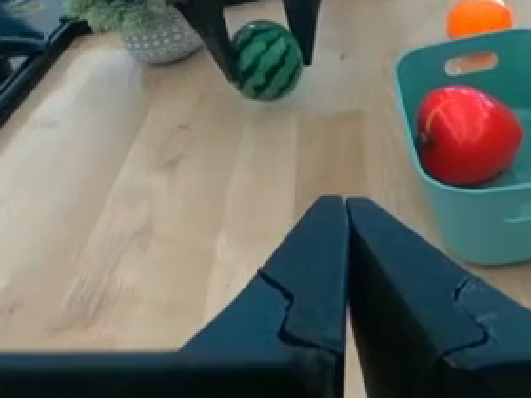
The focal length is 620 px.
For someone facing the camera, would it be right to tell them the orange ball at <480, 14> is on their left compared to the dark green striped ball at <269, 48>?
=> yes
Looking from the camera, should the label 'the orange ball at <480, 14> is on the left of the dark green striped ball at <269, 48>' be rejected?
=> yes
